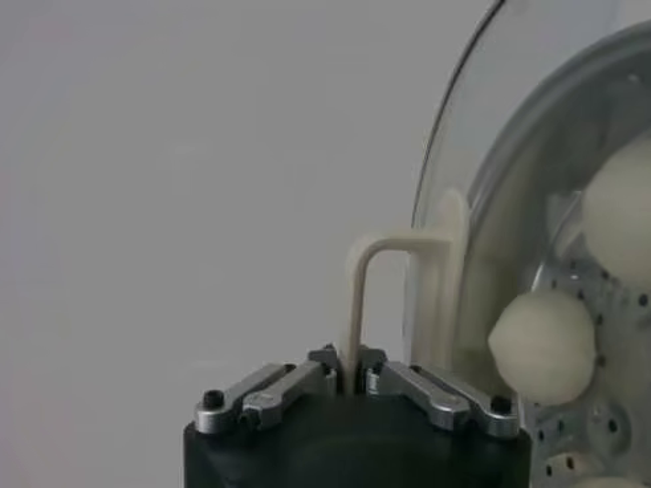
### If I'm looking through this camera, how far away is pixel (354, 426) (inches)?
5.8

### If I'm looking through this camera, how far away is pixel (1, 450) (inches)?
19.3

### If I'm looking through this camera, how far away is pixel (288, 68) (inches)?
18.9

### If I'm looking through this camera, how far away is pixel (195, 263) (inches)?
19.3

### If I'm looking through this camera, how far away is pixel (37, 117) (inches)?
18.5

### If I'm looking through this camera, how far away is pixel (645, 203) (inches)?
7.5

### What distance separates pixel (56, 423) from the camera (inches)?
19.4

